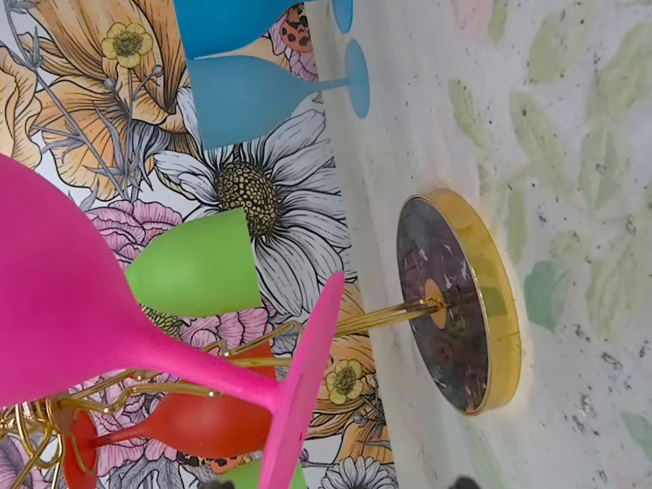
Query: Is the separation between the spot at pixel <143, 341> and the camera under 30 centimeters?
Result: yes
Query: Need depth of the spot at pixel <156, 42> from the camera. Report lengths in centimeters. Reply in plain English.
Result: Roughly 69.5 centimeters.
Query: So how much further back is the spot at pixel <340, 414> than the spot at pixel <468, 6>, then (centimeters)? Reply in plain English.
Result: The gap is 47.1 centimeters.
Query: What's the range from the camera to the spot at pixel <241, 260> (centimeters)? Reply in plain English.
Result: That's 40.6 centimeters.
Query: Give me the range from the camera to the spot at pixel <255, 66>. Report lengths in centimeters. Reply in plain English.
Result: Estimated at 47.2 centimeters.
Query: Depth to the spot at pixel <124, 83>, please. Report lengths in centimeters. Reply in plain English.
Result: 69.0 centimeters.
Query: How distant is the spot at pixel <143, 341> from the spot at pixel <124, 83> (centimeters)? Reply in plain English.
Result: Just about 61.7 centimeters.
